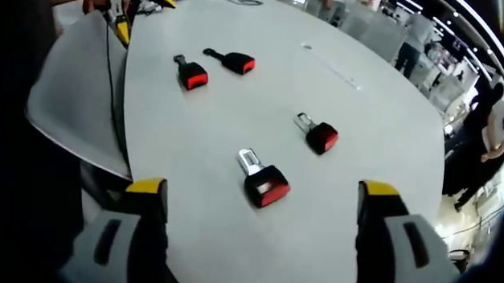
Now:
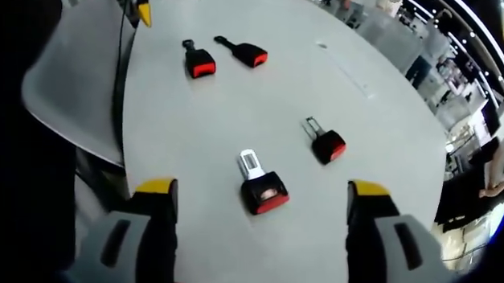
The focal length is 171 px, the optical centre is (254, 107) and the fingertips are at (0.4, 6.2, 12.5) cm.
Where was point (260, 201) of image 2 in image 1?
[263, 194]
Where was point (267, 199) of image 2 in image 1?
[267, 191]
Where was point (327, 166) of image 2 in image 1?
[322, 155]
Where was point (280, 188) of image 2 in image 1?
[281, 180]
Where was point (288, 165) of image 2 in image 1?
[286, 158]
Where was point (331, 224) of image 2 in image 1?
[335, 210]
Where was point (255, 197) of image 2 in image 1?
[257, 189]
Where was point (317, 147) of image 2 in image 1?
[311, 139]
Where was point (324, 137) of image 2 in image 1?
[316, 130]
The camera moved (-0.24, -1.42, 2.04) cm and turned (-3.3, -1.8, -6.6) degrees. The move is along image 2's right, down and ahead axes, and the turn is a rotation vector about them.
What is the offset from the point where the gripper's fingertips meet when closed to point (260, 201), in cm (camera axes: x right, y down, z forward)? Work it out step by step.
In image 1: (263, 194)
Lens distortion: too large to triangulate
Estimated depth ≈ 17.9 cm
Right of the camera ≈ 0.7 cm
Down from the camera ≈ 11.0 cm
Offset = (right, down, depth) - fingertips = (0.7, 11.0, 17.9) - (0.4, 6.2, 12.5) = (0.3, 4.8, 5.4) cm
Would the fingertips close on that exact spot? no
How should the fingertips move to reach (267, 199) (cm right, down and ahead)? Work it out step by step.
In image 1: (267, 191)
Lens distortion: too large to triangulate
Estimated depth ≈ 18.2 cm
Right of the camera ≈ 1.5 cm
Down from the camera ≈ 10.9 cm
Offset = (right, down, depth) - fingertips = (1.5, 10.9, 18.2) - (0.4, 6.2, 12.5) = (1.1, 4.7, 5.7) cm
Would the fingertips close on that exact spot? no
